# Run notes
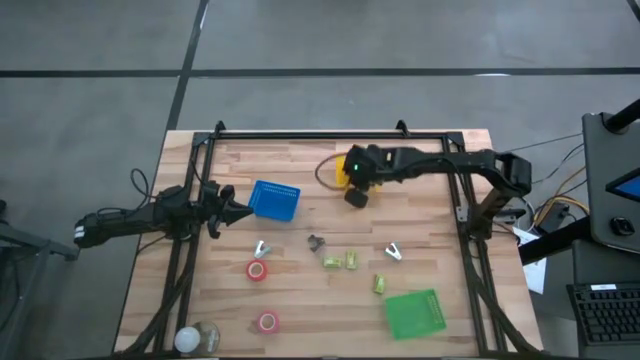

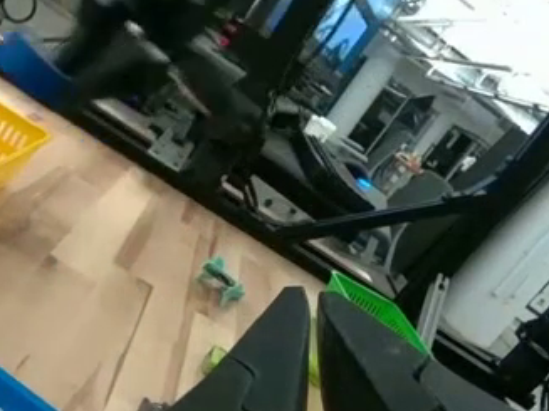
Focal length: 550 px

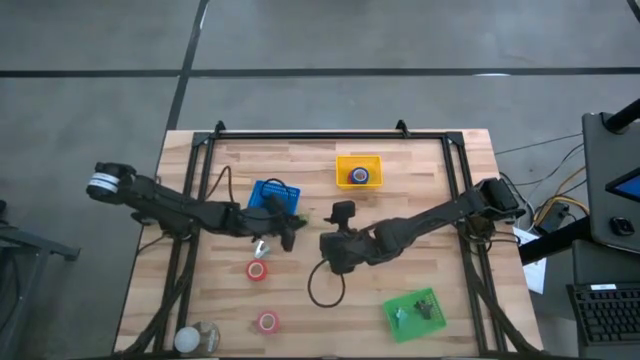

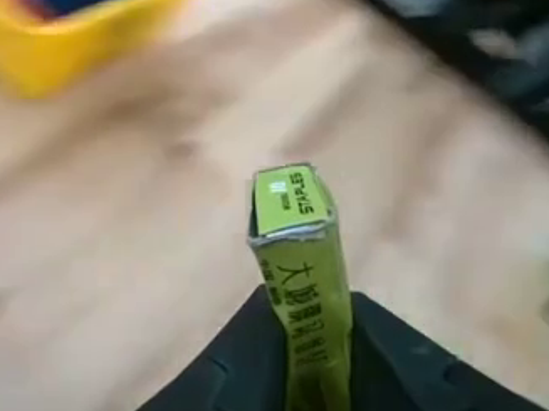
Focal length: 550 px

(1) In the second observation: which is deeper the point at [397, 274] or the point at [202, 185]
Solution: That would be the point at [397, 274].
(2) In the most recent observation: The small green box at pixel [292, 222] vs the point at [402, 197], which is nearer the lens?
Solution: The small green box at pixel [292, 222] is nearer the lens.
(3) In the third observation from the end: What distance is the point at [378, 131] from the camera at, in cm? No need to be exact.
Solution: 435cm, roughly.
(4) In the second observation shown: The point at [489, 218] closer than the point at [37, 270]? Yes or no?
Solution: no
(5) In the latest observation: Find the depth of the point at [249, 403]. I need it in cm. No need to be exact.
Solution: Around 6cm.
